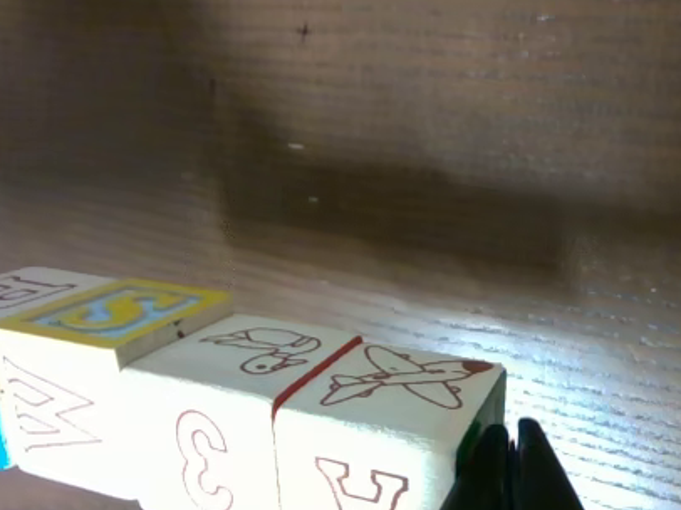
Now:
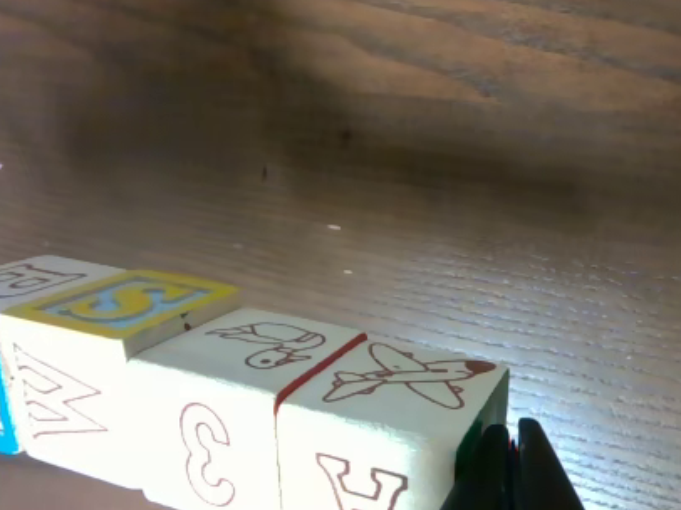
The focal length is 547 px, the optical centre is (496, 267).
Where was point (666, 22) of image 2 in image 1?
out of view
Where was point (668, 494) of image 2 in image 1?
out of view
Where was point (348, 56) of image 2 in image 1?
out of view
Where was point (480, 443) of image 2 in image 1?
on the gripper
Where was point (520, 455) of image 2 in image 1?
on the gripper
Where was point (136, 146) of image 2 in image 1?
[68, 63]
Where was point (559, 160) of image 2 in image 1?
[563, 45]
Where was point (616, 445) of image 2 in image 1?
[638, 398]
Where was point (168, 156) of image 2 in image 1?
[104, 73]
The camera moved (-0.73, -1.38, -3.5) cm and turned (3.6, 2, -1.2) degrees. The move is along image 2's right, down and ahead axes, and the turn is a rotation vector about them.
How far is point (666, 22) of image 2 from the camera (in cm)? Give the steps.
Same point in image 1: out of view, so can't triangulate
Depth by eye ~ 17.7 cm
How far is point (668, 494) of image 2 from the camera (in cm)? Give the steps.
Same point in image 1: out of view, so can't triangulate
Depth by eye ~ 18.0 cm
